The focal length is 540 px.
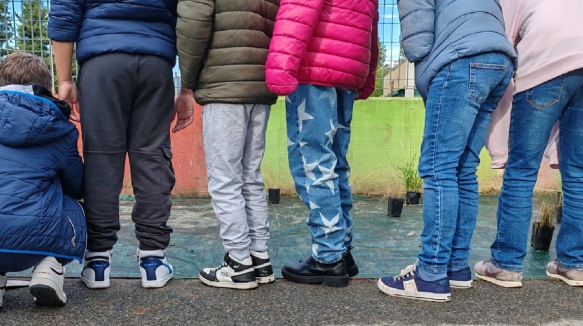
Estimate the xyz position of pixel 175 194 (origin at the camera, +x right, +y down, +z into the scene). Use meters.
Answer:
(-1.23, 0.33, 5.68)

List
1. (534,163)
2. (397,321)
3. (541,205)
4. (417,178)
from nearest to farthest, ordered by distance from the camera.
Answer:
(397,321) → (534,163) → (541,205) → (417,178)

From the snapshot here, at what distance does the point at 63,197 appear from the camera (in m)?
2.44

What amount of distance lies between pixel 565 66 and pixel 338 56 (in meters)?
1.00

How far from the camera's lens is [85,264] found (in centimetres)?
262

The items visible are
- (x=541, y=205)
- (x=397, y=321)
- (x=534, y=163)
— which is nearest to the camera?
(x=397, y=321)

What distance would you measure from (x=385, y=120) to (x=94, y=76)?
3.84 metres

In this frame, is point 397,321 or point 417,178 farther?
point 417,178

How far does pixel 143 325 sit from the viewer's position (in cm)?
211

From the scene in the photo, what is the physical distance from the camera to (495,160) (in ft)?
8.82

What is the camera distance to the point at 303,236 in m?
3.84

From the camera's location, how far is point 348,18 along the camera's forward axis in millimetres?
2508

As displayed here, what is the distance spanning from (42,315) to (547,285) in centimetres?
236

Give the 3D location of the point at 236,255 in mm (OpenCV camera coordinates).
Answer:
(-272, 454, 2638)

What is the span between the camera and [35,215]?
2.16 metres

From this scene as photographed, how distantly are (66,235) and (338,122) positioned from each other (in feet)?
4.60

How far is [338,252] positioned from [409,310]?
470 millimetres

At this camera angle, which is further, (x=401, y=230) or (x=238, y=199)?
(x=401, y=230)

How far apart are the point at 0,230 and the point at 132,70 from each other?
931 millimetres

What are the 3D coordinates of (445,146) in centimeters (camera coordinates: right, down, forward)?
(68, -7, 243)

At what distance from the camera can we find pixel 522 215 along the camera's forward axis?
265 cm

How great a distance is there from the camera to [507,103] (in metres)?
2.66

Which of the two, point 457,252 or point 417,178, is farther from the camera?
point 417,178
